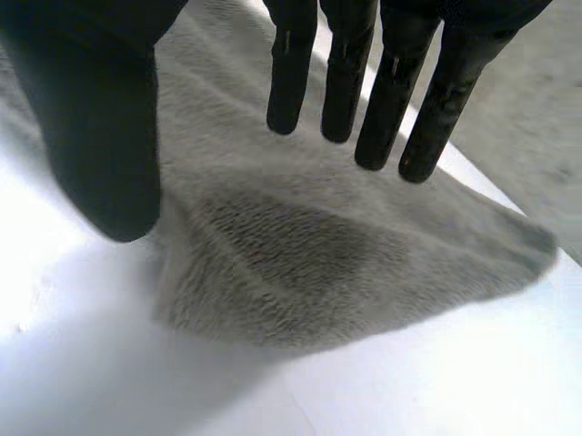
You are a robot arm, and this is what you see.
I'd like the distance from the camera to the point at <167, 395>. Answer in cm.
22.4 centimeters
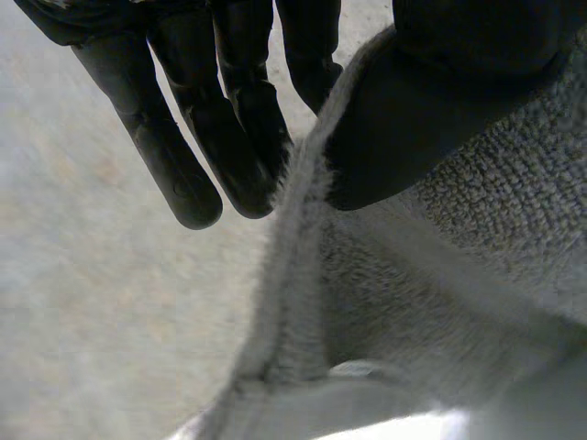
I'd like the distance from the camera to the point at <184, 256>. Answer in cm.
57.8 centimeters
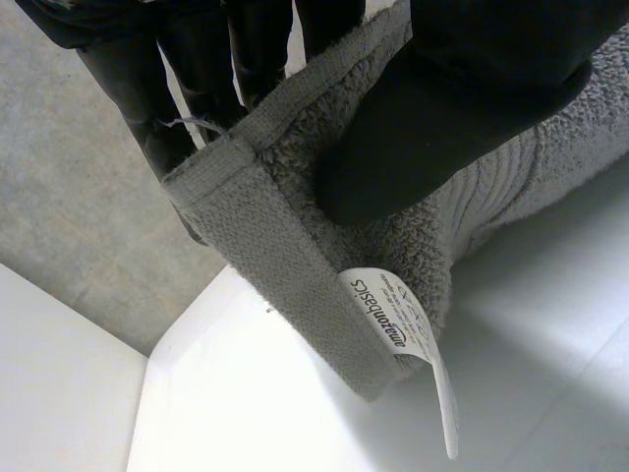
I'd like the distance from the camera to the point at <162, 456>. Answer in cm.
39.2 centimeters
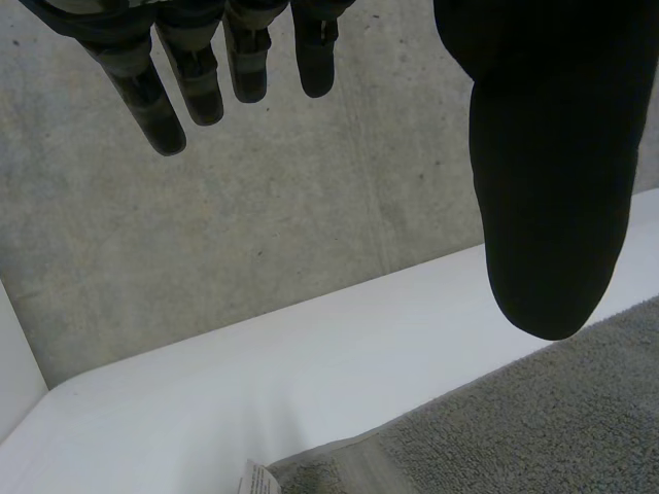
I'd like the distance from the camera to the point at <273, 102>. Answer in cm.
63.3 centimeters
